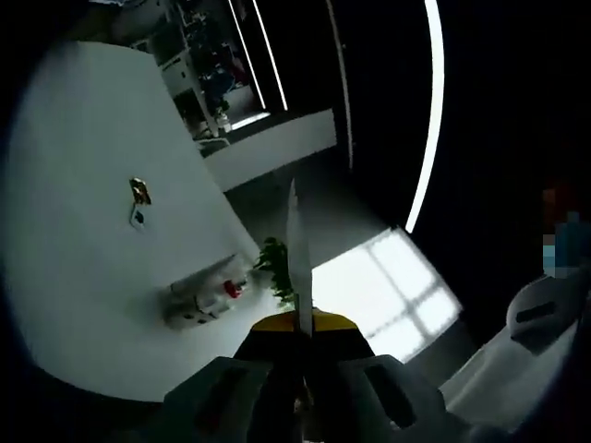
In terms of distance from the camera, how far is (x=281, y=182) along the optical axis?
12.476 ft

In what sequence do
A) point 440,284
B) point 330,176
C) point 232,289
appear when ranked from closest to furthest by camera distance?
point 232,289 → point 440,284 → point 330,176

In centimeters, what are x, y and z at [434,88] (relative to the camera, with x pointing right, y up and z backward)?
(110.1, 108.2, -102.2)

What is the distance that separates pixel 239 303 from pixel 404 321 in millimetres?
2240

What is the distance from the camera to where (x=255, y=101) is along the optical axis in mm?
5125

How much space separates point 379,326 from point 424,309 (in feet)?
2.127

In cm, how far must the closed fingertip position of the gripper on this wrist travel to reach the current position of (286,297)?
103.6

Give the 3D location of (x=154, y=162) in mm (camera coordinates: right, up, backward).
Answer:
(-420, 167, -433)

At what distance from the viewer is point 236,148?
2.666 meters

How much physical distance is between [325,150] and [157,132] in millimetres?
4102

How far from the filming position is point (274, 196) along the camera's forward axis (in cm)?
360.5

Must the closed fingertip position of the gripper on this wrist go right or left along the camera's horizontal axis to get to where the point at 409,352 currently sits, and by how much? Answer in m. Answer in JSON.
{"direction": "right", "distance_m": 1.336}

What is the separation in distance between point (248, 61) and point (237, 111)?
1.652m

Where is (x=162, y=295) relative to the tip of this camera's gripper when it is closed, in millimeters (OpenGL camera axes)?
(-248, -87, -150)

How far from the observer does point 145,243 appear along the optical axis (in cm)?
29.3

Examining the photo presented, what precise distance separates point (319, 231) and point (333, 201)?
65.6 cm

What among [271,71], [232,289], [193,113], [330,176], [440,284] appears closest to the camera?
[232,289]

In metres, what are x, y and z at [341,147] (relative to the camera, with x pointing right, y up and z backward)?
(0.777, 1.371, -3.411)

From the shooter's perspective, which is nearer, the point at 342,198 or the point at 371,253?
the point at 371,253

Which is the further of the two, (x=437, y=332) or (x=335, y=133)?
(x=335, y=133)

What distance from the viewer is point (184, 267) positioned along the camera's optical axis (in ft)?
1.333

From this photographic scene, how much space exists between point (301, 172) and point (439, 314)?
352.5 centimetres

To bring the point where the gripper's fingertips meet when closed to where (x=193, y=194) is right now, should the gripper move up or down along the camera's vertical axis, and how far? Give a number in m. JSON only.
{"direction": "up", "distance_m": 0.154}

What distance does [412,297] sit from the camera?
2.128 meters

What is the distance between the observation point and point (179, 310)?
0.257 metres

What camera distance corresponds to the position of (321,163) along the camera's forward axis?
158.50 inches

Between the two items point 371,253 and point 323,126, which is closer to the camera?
point 371,253
